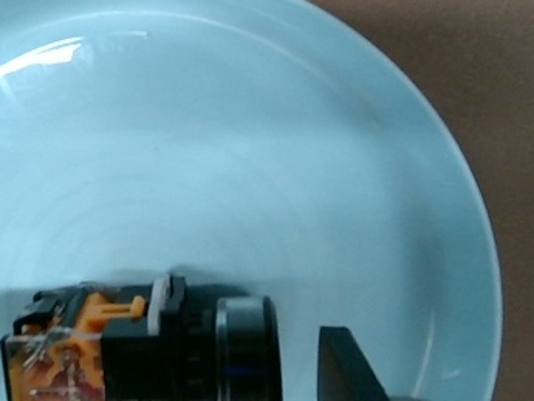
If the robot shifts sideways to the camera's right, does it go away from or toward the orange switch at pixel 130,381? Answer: Away from
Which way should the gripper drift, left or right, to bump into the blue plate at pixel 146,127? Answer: Left
